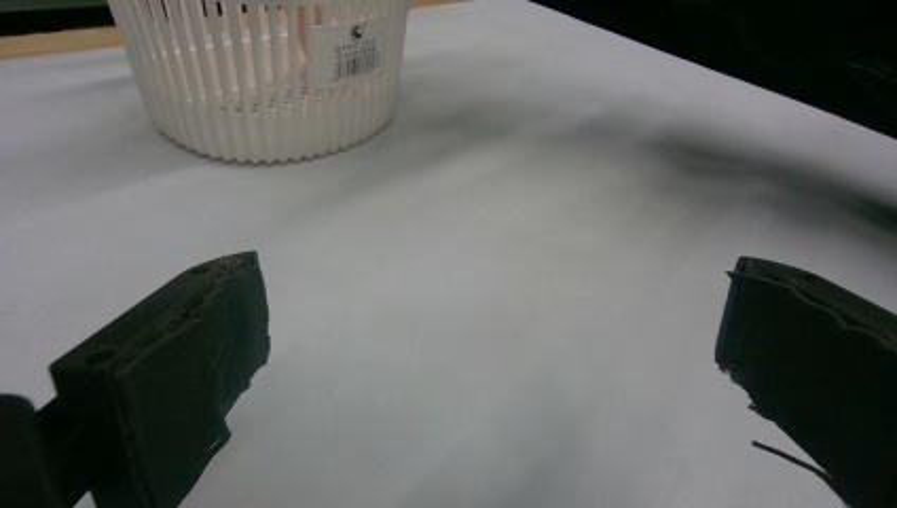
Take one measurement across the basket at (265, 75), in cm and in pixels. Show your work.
Physical size ≈ 13.6 cm
Edges: (136, 81), (396, 81)
Apparent size = 396 − 136 = 260 px
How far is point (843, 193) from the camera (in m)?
0.34
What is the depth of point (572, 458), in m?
0.16
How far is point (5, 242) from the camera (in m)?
0.18
